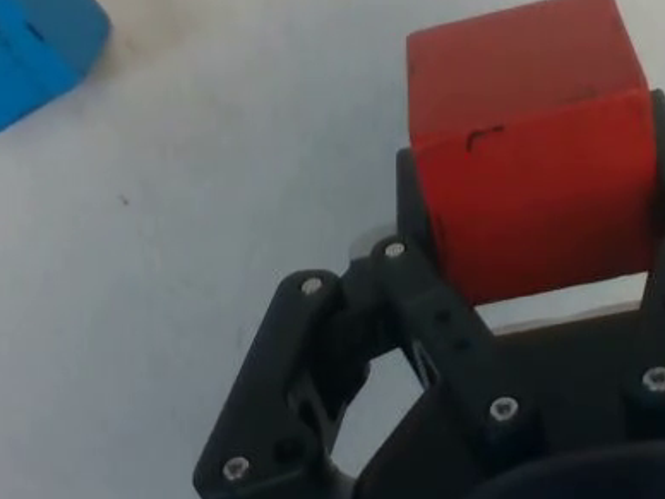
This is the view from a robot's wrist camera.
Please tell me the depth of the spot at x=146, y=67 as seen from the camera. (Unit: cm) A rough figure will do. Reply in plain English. The camera sees the spot at x=146, y=67 at a depth of 41 cm.
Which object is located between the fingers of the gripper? The red block.
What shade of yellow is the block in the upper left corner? It is blue, not yellow.
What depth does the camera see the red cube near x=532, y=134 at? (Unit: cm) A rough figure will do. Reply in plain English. The red cube near x=532, y=134 lies at roughly 19 cm from the camera.
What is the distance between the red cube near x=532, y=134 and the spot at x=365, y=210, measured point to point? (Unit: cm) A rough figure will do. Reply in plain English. In the real scene, the red cube near x=532, y=134 and the spot at x=365, y=210 are separated by 26 cm, point to point.
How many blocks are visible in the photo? There are two blocks visible.
